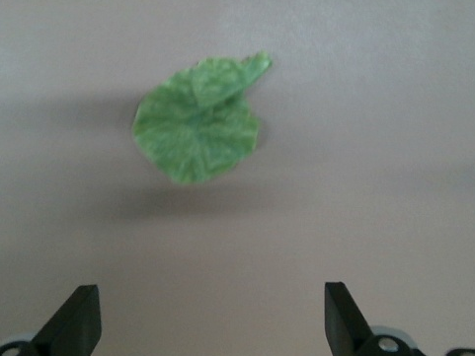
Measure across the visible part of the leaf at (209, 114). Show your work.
True span: about 10.3 cm
Opposite edges: (188, 69), (233, 166)
Apparent span = sqrt((233 - 188)^2 + (166 - 69)^2) = 107 px
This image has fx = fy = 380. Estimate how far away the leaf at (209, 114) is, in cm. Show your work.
Depth = focal length * true span / apparent span = 380 * 10.3 / 107 = 36.6 cm
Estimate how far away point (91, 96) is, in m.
0.365
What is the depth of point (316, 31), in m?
0.352
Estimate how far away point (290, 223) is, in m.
0.391
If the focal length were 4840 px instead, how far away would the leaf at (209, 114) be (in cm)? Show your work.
Depth = focal length * true span / apparent span = 4840 * 10.3 / 107 = 465.9 cm
